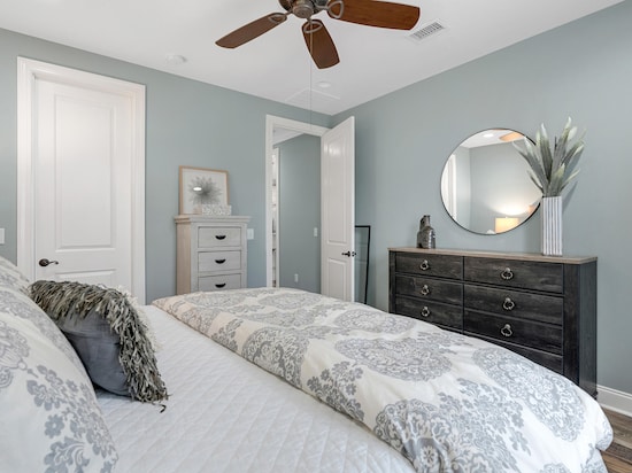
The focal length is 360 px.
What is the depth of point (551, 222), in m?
2.303
